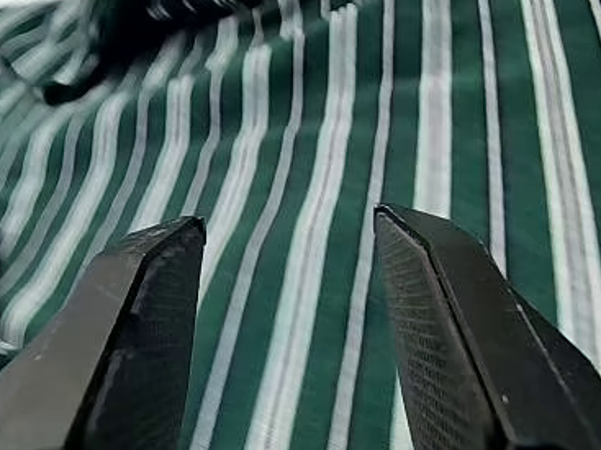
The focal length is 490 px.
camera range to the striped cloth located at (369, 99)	23 cm
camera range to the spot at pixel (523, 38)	22 cm
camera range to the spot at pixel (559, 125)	19 cm
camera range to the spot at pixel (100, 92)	31 cm
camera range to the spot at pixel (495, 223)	18 cm
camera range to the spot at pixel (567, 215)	17 cm
